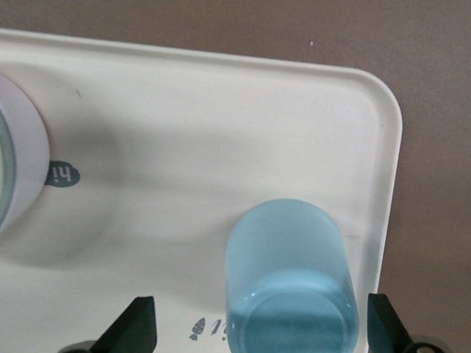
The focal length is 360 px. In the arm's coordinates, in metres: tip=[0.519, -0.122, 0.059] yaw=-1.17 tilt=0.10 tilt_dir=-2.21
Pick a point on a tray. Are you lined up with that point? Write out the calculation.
Tray: at (173, 139)
Where the gripper would land: (263, 302)
Offset right in the image ≈ -0.051 m
Offset up in the image ≈ 0.069 m
Image right, in the arm's axes = (cos(yaw), sin(yaw)) = (cos(-1.17), sin(-1.17)) = (0.390, -0.921)
Image up, in the arm's axes = (-sin(yaw), cos(yaw)) = (0.921, 0.390)
Move = offset right * image right + offset up * image up = -0.051 * (0.390, -0.921) + 0.069 * (0.921, 0.390) = (0.044, 0.074) m
New position = tip + move = (0.519, -0.122) + (0.044, 0.074) = (0.563, -0.048) m
Length of the move = sqrt(0.044^2 + 0.074^2) = 0.086 m
Lined up (within 0.02 m)? 0.086 >= 0.02, so no
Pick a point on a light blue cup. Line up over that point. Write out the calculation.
Light blue cup: at (292, 310)
Where the gripper would land: (263, 302)
Offset right in the image ≈ 0.011 m
Offset up in the image ≈ 0.011 m, after correcting for the viewing angle (in raw pixels, the point is below the landing spot)
Image right, in the arm's axes = (cos(yaw), sin(yaw)) = (cos(-1.17), sin(-1.17)) = (0.390, -0.921)
Image up, in the arm's axes = (-sin(yaw), cos(yaw)) = (0.921, 0.390)
Move = offset right * image right + offset up * image up = 0.011 * (0.390, -0.921) + 0.011 * (0.921, 0.390) = (0.014, -0.006) m
New position = tip + move = (0.519, -0.122) + (0.014, -0.006) = (0.533, -0.128) m
Length of the move = sqrt(0.014^2 + (-0.006)^2) = 0.015 m
Already lined up (within 0.02 m)? 0.015 < 0.02, so yes
